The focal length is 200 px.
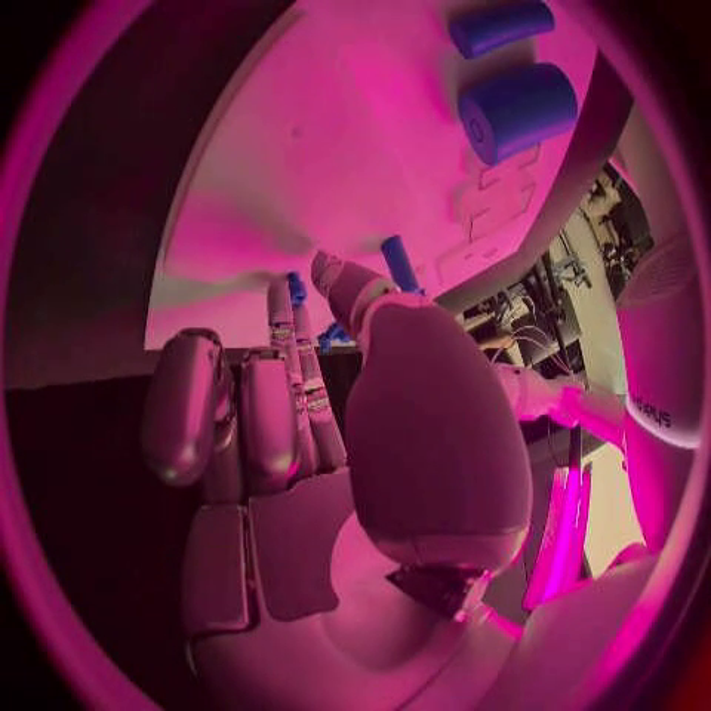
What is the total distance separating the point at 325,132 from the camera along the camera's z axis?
66 mm

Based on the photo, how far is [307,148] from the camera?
0.229ft

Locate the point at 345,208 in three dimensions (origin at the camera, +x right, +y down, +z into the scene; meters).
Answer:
(-0.002, -0.072, 0.111)

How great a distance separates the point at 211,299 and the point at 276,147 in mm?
107

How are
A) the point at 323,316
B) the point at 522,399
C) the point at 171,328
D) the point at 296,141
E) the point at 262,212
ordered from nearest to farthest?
the point at 296,141 < the point at 262,212 < the point at 171,328 < the point at 323,316 < the point at 522,399

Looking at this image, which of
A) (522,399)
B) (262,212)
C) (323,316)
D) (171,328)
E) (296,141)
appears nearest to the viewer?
(296,141)

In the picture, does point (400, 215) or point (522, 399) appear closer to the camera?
point (400, 215)

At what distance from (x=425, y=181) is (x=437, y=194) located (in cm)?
1.9

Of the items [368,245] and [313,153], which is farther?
[368,245]

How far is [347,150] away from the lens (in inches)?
3.04

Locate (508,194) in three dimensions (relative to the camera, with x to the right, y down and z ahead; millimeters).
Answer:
(128, -103, 110)

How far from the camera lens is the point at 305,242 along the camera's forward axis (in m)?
0.12

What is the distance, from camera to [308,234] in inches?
4.70

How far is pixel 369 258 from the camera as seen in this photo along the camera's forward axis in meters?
0.17

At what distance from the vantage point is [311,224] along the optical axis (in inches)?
4.44

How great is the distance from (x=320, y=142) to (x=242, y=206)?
1.79 inches

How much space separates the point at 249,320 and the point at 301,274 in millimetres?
70

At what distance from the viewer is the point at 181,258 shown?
0.09 m

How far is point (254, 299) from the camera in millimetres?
157

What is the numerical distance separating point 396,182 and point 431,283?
0.627 ft

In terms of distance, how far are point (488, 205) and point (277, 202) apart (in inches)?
6.02

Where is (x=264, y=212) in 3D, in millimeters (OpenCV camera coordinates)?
(-46, -61, 90)

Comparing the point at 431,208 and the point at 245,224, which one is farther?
the point at 431,208
